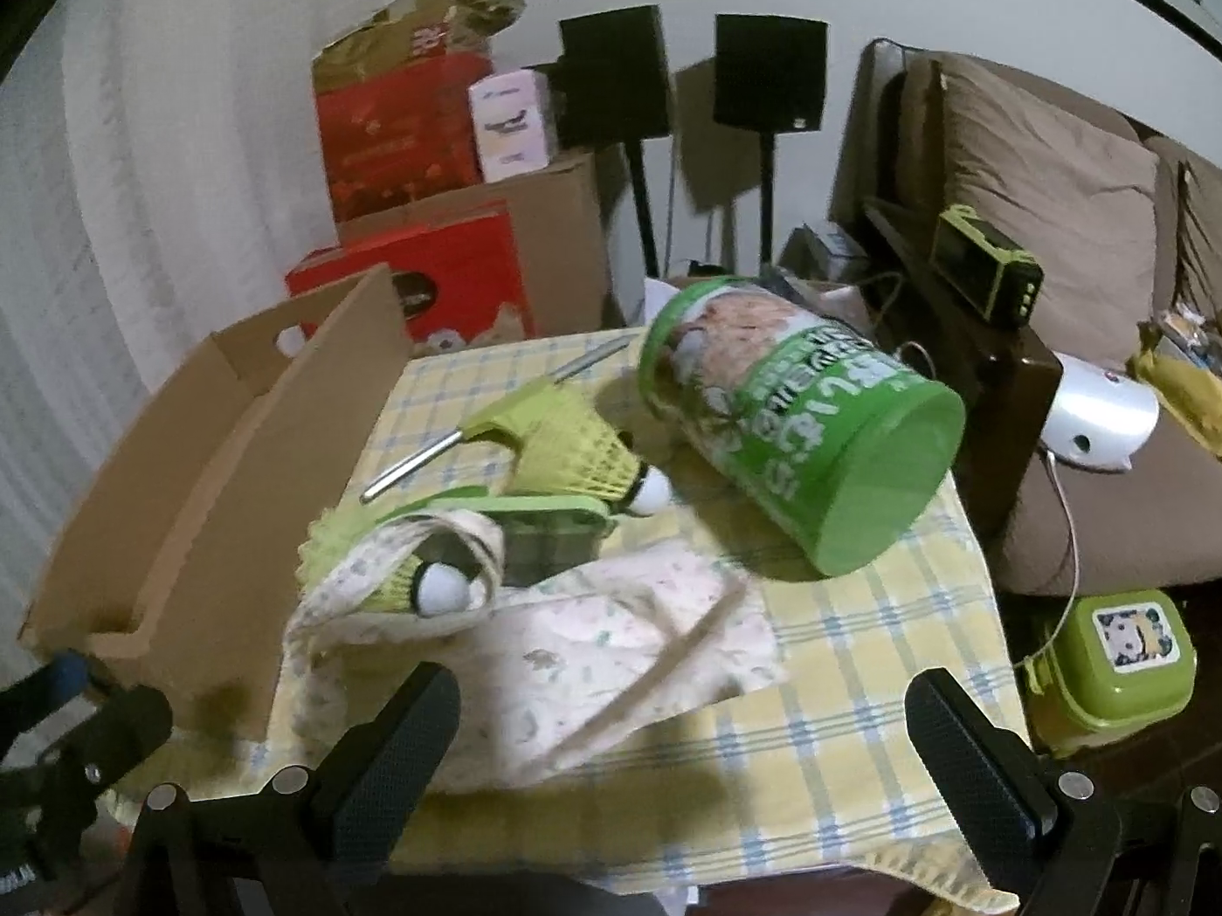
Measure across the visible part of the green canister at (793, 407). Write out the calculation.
Actual span ~ 9.1 cm
Edges: (727, 476), (862, 337)
Span in pixels = sqrt((862 - 727)**2 + (476 - 337)**2) = 194 px
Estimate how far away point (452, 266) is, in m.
0.59
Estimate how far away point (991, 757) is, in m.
0.07
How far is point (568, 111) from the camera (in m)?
0.67
